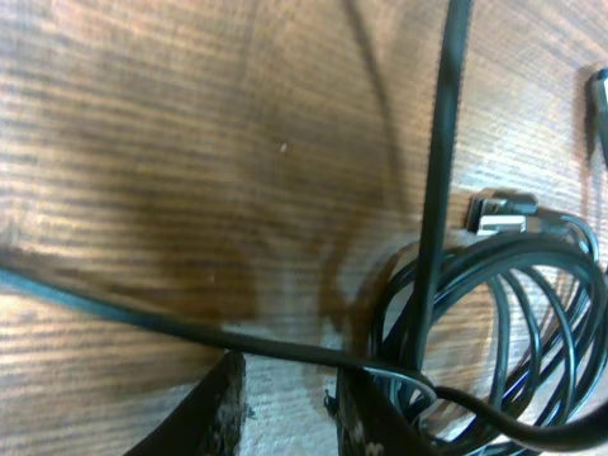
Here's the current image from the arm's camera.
Which one's further back, the spot at (x=42, y=32) or the spot at (x=333, y=238)?
Answer: The spot at (x=333, y=238).
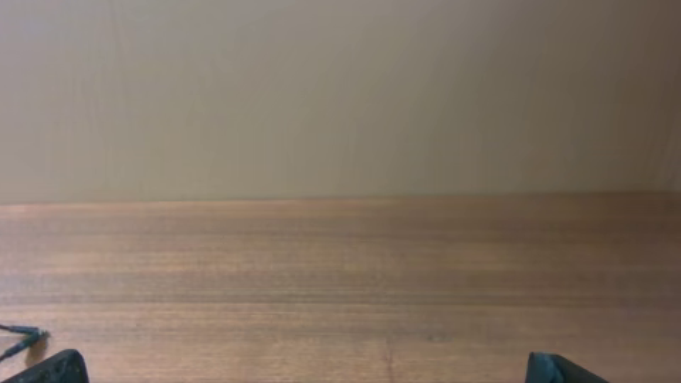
Which one's further back, the spot at (x=413, y=298) or the spot at (x=290, y=114)?
Answer: The spot at (x=290, y=114).
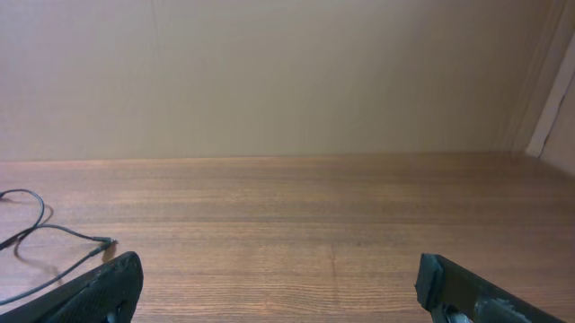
Which one's further back, the spot at (x=382, y=292) or the spot at (x=295, y=48)?
Answer: The spot at (x=295, y=48).
